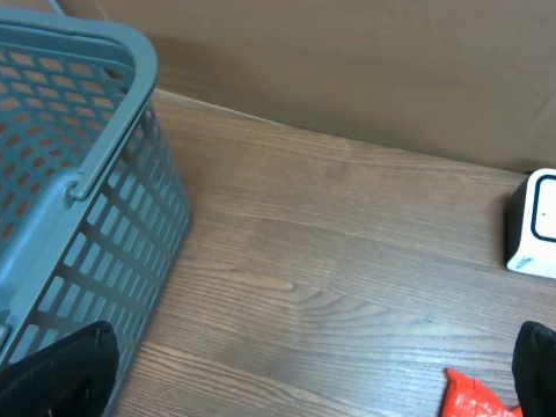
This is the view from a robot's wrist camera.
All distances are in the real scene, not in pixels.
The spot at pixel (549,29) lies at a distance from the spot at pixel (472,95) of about 11.7 cm.
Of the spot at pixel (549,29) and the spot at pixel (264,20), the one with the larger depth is the spot at pixel (264,20).
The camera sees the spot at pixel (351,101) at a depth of 56.4 cm.
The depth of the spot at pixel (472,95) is 47.1 cm.
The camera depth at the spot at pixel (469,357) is 45.0 cm.
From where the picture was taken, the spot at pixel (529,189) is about 45.3 cm away.
